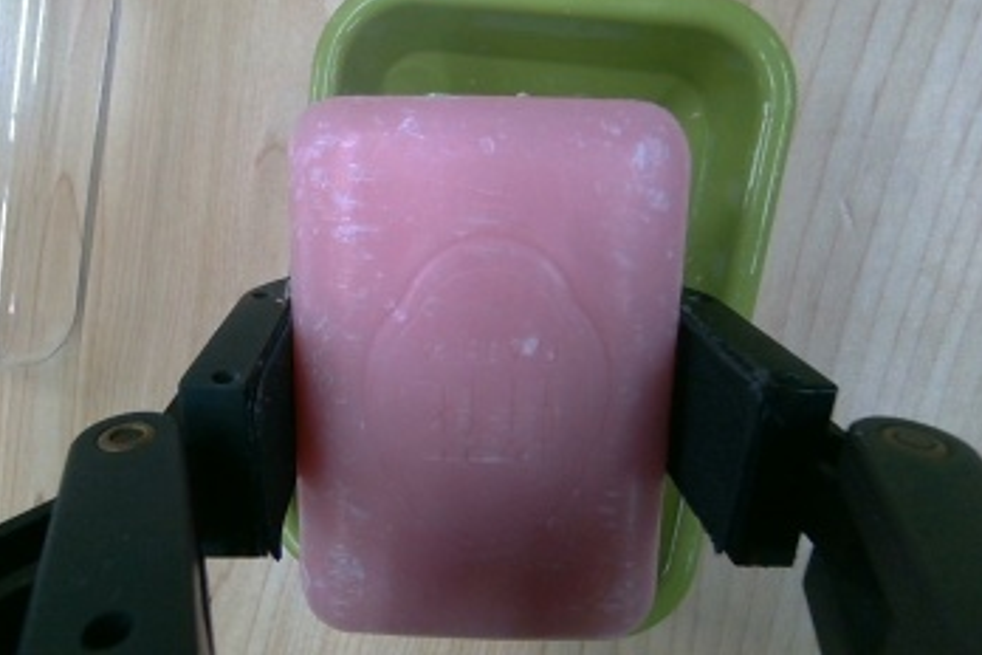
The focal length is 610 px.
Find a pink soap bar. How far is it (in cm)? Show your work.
Location: (489, 210)
Opposite edges: (297, 365), (670, 370)
Span in the image = sqrt((670 - 297)^2 + (370 - 365)^2) = 373 px
Physical span: about 4.9 cm
Depth = focal length * physical span / span in the image = 610 * 4.9 / 373 = 8.0 cm
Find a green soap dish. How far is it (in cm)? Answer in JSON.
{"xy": [675, 49], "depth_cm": 11.7}
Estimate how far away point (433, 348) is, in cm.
7.6
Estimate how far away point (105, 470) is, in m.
0.06
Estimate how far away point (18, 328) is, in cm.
18.2
